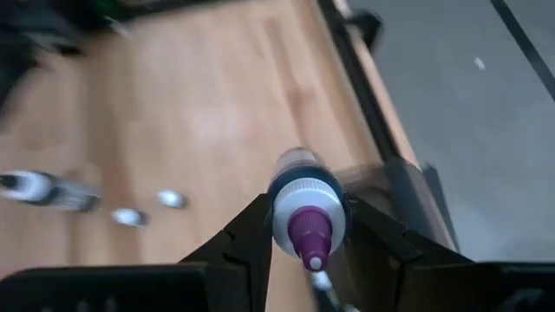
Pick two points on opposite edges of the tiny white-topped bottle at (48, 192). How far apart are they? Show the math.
Real size ≈ 3.0 cm
Edge pixels: (46, 205), (52, 175)
Size in pixels = √((52 - 46)² + (205 - 175)²) = 31 px
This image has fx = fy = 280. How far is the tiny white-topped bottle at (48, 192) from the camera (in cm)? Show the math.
Distance from the camera = focal length · real size / size in pixels = 280 · 3.0 / 31 = 27.1 cm
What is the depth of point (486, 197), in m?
1.20
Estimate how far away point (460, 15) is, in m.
1.47
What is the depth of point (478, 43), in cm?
141.9
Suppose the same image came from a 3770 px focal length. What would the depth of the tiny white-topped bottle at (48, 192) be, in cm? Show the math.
Distance from the camera = focal length · real size / size in pixels = 3770 · 3.0 / 31 = 364.8 cm
